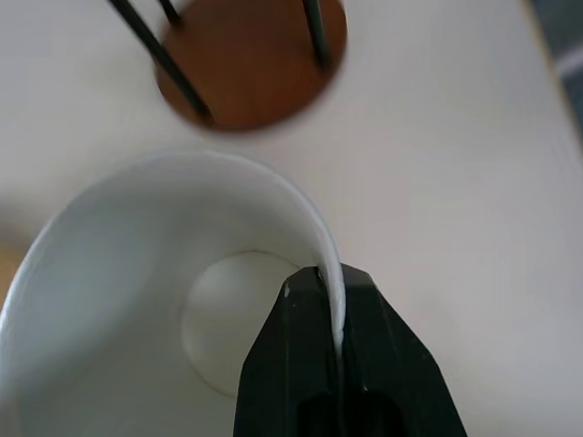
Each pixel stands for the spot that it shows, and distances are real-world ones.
The distance from the spot at pixel (152, 38) to the spot at pixel (270, 137) is 0.072 meters.
Out of the spot at pixel (568, 125) and the spot at pixel (152, 38), closest to the camera is the spot at pixel (152, 38).
The z-distance from the camera to the spot at pixel (293, 69) is 0.217 meters.
Relative to the camera, the spot at pixel (353, 68) sits at a depth of 0.210 meters.
From where the picture was taken, the spot at pixel (245, 119) is about 0.218 meters away.
The distance from the camera to the spot at pixel (41, 328) comes out to 0.086 meters.
In this image, the depth of the spot at pixel (270, 137) is roughly 0.213 meters.
